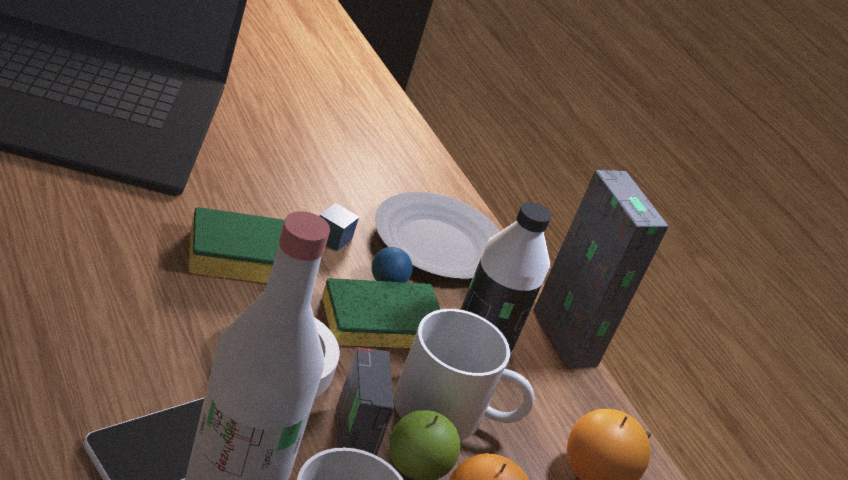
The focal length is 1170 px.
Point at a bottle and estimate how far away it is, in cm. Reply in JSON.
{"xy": [266, 369], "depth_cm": 78.1}
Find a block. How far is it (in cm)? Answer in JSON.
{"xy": [339, 226], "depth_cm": 122.2}
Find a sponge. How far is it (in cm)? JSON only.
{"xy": [376, 311], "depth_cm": 113.9}
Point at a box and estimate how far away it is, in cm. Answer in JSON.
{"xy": [365, 401], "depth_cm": 95.9}
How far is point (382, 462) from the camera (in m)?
0.90
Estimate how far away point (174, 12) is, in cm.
140.4
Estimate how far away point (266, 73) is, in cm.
148.9
